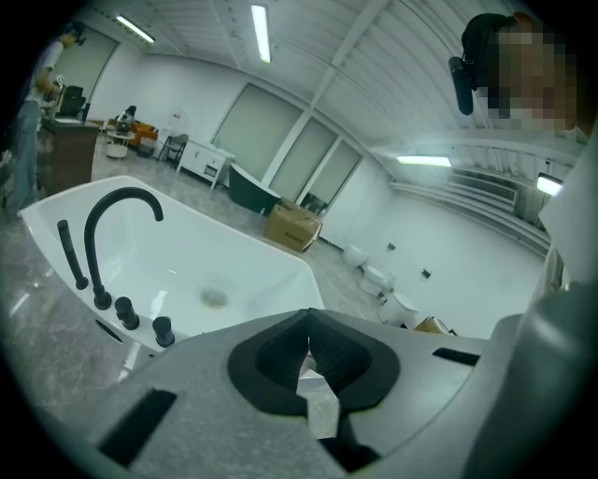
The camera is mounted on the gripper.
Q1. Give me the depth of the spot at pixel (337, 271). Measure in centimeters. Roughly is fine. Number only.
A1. 277

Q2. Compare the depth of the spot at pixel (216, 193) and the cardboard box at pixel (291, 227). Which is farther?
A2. spot at pixel (216, 193)

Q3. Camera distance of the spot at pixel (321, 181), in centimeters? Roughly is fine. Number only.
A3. 347

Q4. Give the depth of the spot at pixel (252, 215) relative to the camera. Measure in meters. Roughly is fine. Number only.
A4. 2.69

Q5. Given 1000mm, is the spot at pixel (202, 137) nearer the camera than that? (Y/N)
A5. N

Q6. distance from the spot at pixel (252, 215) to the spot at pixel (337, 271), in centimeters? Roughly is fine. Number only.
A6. 204

